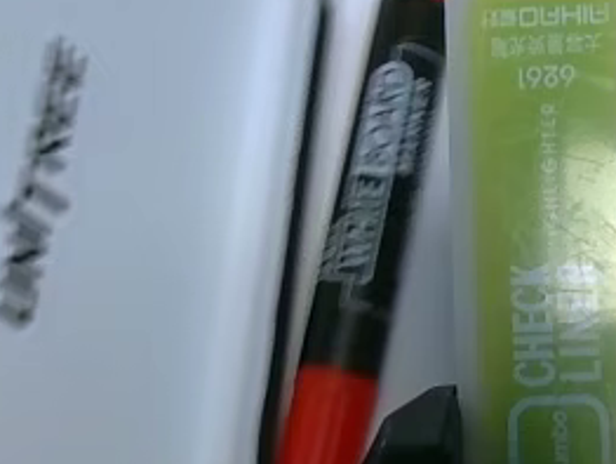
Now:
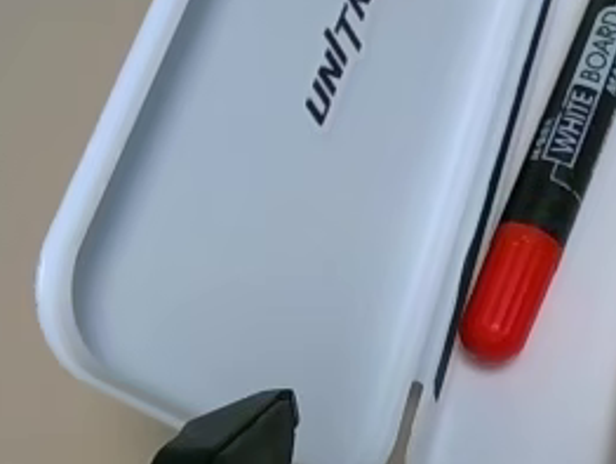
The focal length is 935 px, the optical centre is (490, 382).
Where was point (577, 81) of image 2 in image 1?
[361, 169]
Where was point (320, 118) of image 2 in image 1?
[22, 318]
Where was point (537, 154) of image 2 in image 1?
[327, 271]
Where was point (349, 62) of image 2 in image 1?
[53, 232]
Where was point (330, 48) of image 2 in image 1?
[16, 227]
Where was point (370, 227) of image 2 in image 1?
[124, 423]
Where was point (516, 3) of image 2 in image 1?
[279, 74]
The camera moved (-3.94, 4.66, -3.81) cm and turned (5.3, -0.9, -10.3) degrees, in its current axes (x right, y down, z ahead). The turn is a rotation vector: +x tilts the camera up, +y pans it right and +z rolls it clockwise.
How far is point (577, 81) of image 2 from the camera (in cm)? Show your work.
Match in image 1: (361, 169)
Lens distortion: small
Without the rotation = (361, 169) rotated by (-5.3, 0.9, 10.3) degrees = (410, 240)
Parallax in x = 410 − 577 = -167 px
Pixels from centre = 410 − 490 = -80 px
Depth = (focal length × move right − pixels from centre × move ahead) ÷ parallax = (935 × (-3.94) − (-80) × (-3.81)) ÷ (-167) = (-3683.9 − 304.8) ÷ (-167) = -3988.7 ÷ (-167) = 23.9 cm
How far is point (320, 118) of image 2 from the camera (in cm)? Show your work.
Match in image 1: (22, 318)
Lens distortion: small
Without the rotation = (22, 318) rotated by (-5.3, 0.9, 10.3) degrees = (54, 324)
Parallax in x = 54 − 320 = -266 px
Pixels from centre = 54 − 490 = -436 px
Depth = (focal length × move right − pixels from centre × move ahead) ÷ parallax = (935 × (-3.94) − (-436) × (-3.81)) ÷ (-266) = (-3683.9 − 1661.16) ÷ (-266) = -5345.06 ÷ (-266) = 20.1 cm
